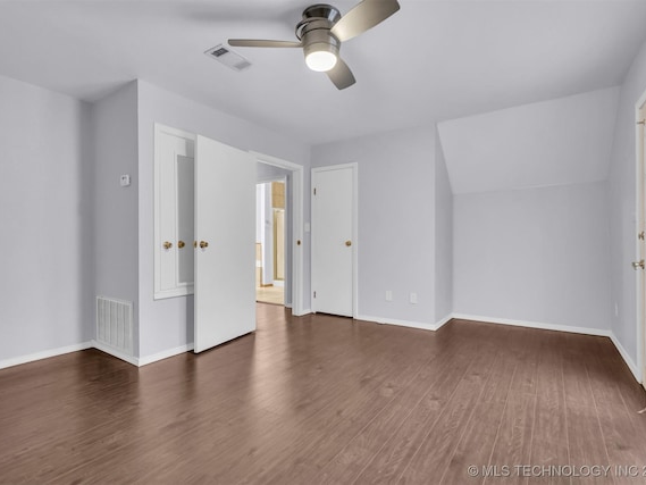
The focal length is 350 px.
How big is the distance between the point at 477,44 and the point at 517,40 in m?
0.24

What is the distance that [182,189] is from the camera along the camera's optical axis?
3.21m

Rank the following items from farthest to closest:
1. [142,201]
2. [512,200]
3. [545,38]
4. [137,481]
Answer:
[512,200]
[142,201]
[545,38]
[137,481]

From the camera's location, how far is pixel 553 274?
410 centimetres

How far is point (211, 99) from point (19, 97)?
1.53m

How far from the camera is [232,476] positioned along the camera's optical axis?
1506 mm

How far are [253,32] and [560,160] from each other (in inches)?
135

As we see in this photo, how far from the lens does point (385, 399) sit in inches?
89.4

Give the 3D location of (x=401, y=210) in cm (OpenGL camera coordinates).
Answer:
(92, 37, -419)

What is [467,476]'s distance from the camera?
1546 mm

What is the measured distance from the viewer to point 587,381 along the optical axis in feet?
8.57

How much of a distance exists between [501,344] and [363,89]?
2742mm

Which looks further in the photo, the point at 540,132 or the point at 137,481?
the point at 540,132

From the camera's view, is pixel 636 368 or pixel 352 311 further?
pixel 352 311

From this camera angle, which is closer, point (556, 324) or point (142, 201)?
point (142, 201)

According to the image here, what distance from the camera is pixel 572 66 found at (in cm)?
274

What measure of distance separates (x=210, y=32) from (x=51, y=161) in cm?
198

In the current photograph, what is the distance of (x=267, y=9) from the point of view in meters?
2.00

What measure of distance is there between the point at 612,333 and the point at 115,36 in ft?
16.5

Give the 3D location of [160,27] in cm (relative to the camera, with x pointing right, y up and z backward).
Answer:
(-101, 133, -216)

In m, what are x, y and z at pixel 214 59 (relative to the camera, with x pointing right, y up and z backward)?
(-0.80, 1.33, -2.54)

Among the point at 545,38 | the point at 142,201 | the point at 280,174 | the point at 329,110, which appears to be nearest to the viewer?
the point at 545,38

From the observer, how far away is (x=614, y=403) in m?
2.25
